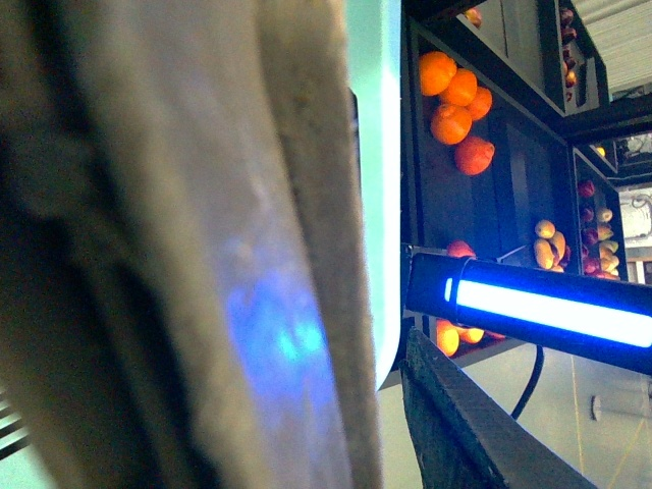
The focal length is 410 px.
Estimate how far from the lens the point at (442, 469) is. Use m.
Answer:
About 0.074 m.
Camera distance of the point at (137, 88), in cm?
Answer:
About 8.2 cm.
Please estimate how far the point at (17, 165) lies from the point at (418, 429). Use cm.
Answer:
About 9.9 cm.
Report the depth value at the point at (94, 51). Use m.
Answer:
About 0.079 m.
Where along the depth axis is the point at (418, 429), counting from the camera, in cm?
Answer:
About 8.5 cm.
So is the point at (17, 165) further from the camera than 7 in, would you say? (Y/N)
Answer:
N.
